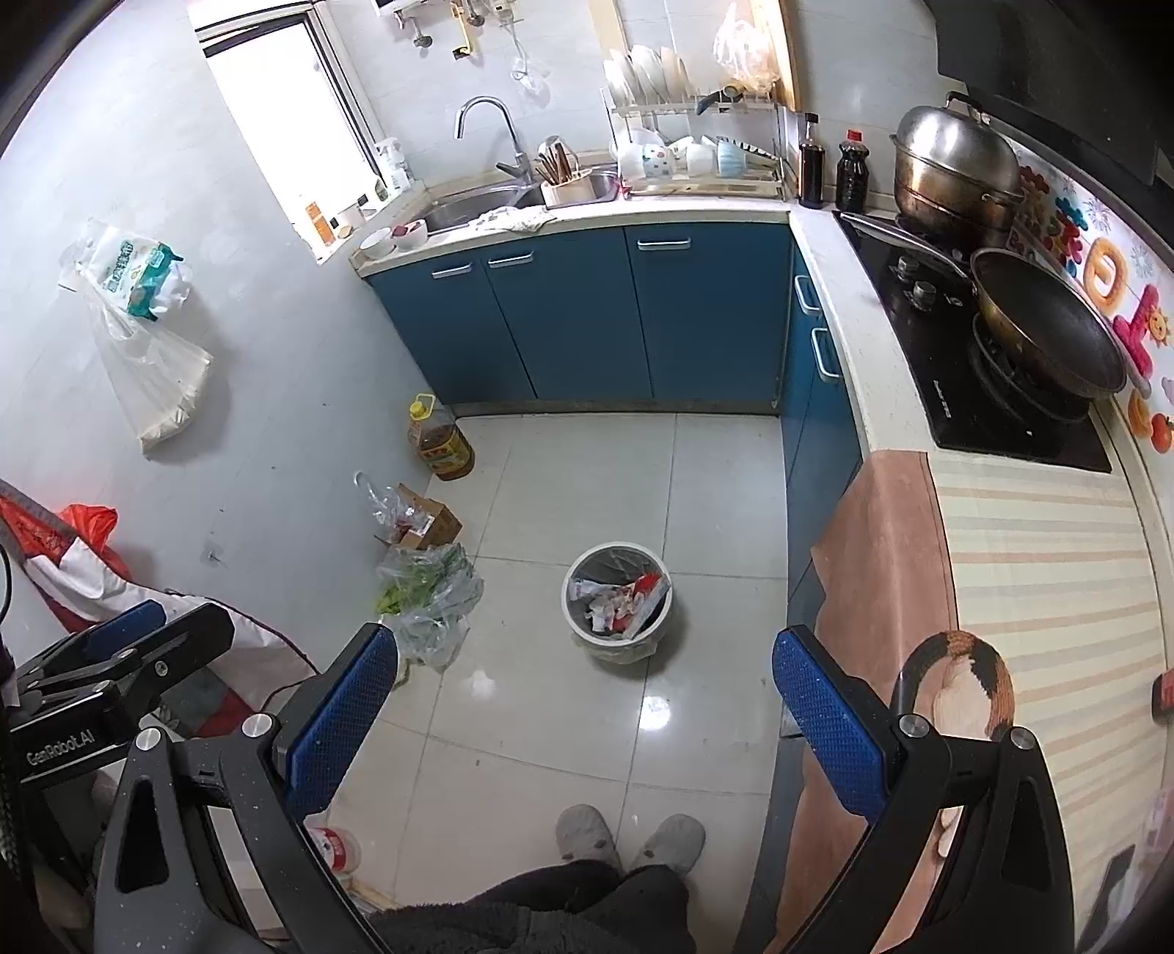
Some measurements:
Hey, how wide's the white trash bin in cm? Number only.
24.9
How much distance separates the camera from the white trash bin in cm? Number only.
108.6
